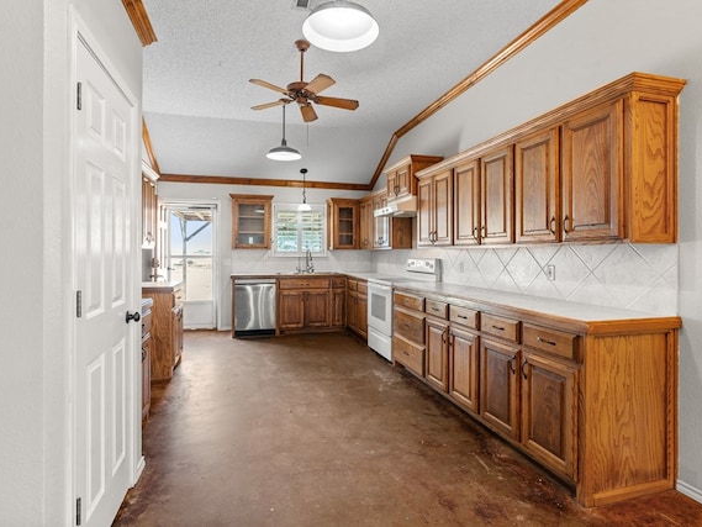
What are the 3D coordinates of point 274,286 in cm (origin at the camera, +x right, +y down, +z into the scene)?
(-116, 36, 627)

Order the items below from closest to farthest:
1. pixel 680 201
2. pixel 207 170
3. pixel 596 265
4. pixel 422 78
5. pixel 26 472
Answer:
pixel 26 472, pixel 680 201, pixel 596 265, pixel 422 78, pixel 207 170

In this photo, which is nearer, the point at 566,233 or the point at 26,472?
the point at 26,472

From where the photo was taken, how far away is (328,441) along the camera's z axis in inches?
111

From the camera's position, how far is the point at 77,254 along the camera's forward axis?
1476 mm

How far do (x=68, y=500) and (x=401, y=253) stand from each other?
5109 millimetres

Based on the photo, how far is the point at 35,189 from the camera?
3.99 feet

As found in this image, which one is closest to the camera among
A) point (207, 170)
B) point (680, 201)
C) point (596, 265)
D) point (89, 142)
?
point (89, 142)

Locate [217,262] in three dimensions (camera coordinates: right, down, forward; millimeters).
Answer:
(-2184, -20, 6775)

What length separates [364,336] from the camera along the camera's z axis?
5.71m

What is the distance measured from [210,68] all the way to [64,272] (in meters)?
3.19

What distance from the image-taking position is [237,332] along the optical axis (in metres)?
6.21

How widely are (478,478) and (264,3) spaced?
133 inches

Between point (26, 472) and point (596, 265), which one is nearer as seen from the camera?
point (26, 472)

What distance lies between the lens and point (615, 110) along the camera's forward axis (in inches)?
86.4

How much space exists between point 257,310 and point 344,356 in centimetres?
181

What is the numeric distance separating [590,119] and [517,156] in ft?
2.18

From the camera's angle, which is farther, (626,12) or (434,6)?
(434,6)

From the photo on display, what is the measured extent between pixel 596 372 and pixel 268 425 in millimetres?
2194

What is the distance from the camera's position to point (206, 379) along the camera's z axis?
13.6 ft

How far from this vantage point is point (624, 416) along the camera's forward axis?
213 centimetres

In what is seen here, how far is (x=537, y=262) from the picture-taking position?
10.7 feet

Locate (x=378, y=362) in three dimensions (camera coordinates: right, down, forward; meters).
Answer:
(0.32, 1.15, 4.83)
